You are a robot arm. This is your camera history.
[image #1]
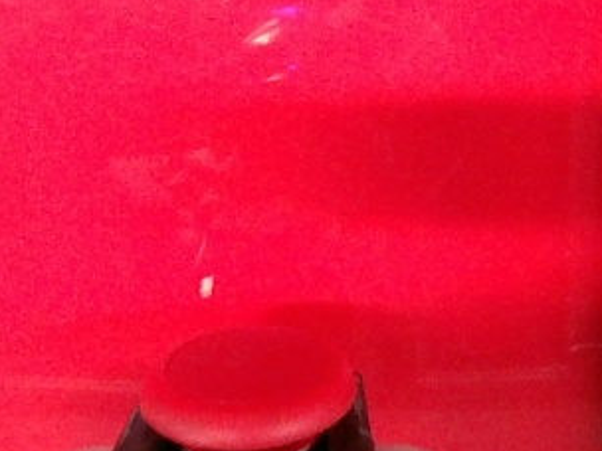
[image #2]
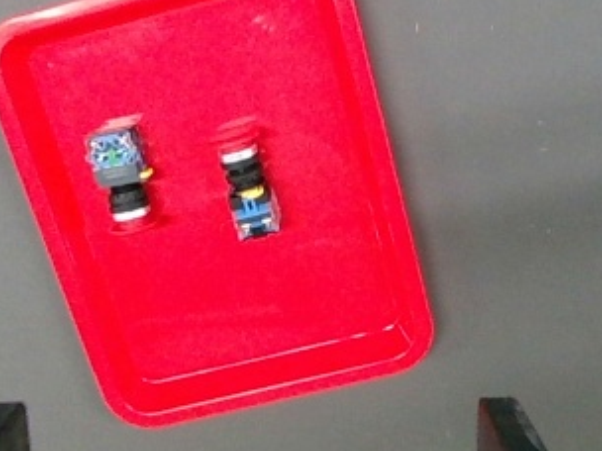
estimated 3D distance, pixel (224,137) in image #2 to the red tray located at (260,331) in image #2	16 centimetres
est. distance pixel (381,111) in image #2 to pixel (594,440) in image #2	34 centimetres
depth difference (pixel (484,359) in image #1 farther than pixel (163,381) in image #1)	5 centimetres
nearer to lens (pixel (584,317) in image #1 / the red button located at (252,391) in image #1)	the red button located at (252,391) in image #1
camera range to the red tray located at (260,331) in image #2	63 centimetres
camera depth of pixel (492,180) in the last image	58 centimetres
